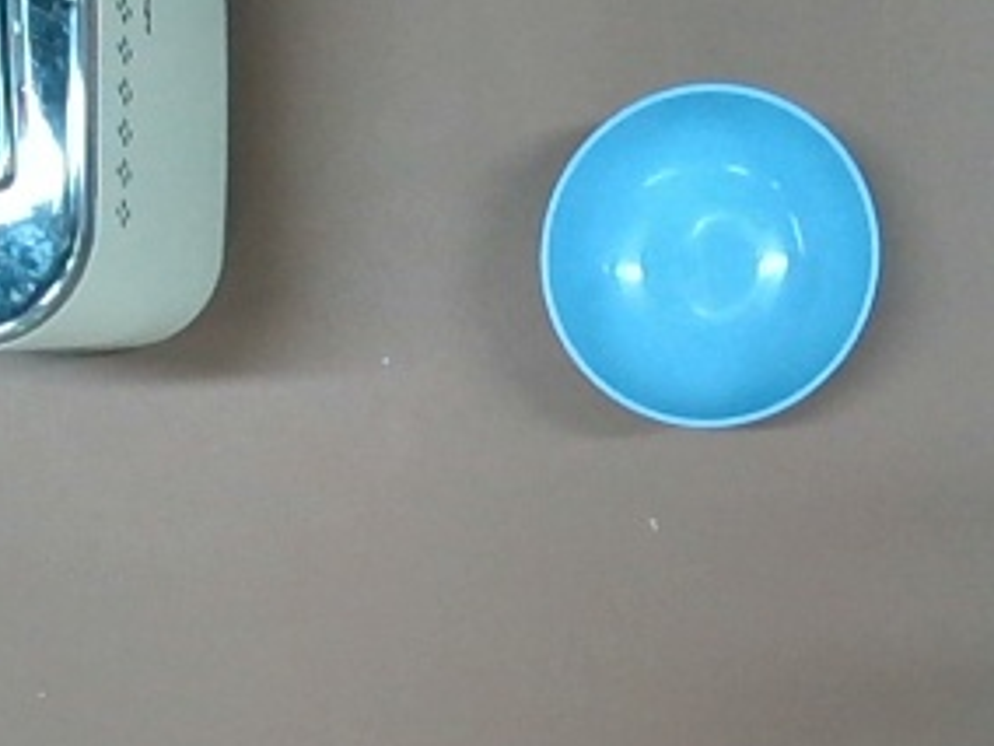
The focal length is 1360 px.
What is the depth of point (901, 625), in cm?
61.5
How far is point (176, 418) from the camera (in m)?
0.613
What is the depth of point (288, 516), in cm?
61.8
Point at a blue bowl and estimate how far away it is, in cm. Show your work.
Position in the image: (712, 257)
Edges: (710, 85), (710, 425)
Size in pixels = 425 - 85 = 340 px
Actual size ~ 13.7 cm
Depth = focal length * actual size / size in pixels = 1360 * 13.7 / 340 = 54.8 cm
